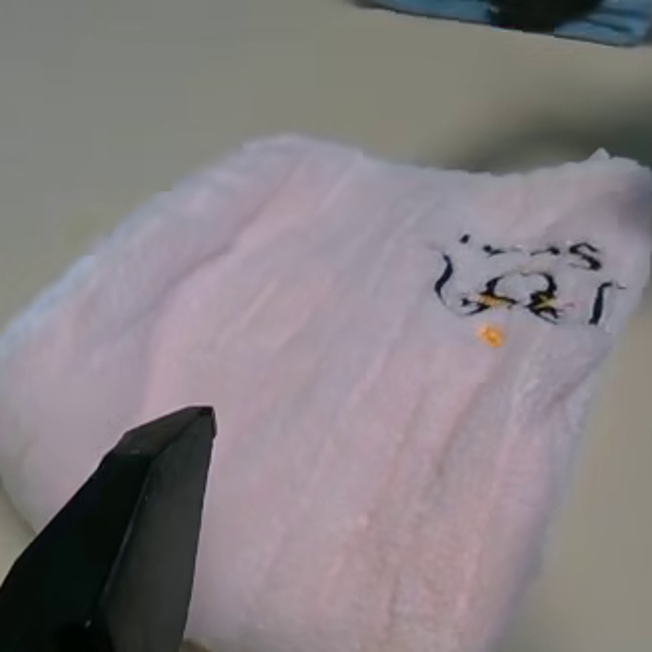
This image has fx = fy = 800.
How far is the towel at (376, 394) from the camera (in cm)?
19.7
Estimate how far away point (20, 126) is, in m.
0.339
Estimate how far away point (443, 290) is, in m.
0.209
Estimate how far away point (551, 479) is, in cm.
16.6
